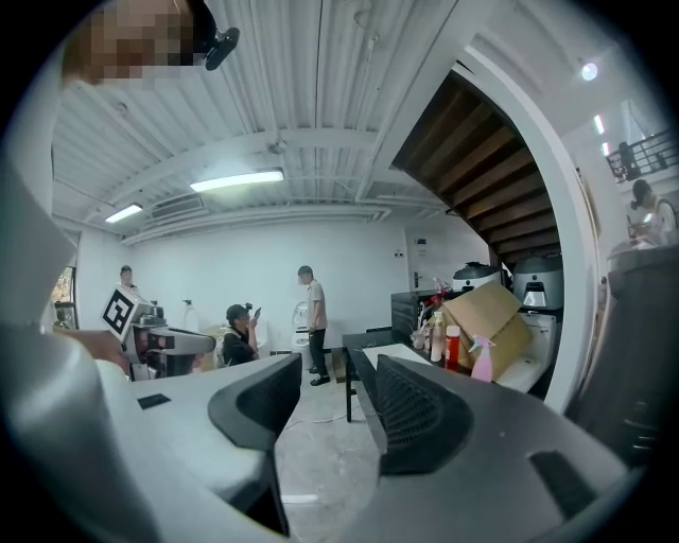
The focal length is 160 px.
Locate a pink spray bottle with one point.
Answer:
(483, 369)

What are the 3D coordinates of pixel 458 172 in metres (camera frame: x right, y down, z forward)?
(1.354, -1.179, 1.400)

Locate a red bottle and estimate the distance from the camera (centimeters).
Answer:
(454, 348), 58.0 centimeters

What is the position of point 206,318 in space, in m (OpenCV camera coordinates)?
(-2.597, 0.851, 2.475)

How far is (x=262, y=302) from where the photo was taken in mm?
2721

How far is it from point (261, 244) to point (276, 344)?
6.184 feet

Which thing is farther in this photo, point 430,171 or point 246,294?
point 246,294

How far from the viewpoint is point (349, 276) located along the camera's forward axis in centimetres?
304.0

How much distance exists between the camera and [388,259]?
126.23 inches

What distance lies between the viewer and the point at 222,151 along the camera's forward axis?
1.301 m

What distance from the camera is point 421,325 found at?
1222mm

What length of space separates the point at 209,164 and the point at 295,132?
1.219 meters

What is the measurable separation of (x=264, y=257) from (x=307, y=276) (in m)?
1.225

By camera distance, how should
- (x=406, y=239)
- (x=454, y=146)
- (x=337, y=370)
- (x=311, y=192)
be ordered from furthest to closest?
(x=406, y=239), (x=311, y=192), (x=337, y=370), (x=454, y=146)

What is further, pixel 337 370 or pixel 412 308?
pixel 337 370

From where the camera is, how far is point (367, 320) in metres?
3.045

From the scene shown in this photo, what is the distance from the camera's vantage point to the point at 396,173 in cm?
186.3

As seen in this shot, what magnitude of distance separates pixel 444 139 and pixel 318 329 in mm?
2700

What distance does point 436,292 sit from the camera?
144.5cm
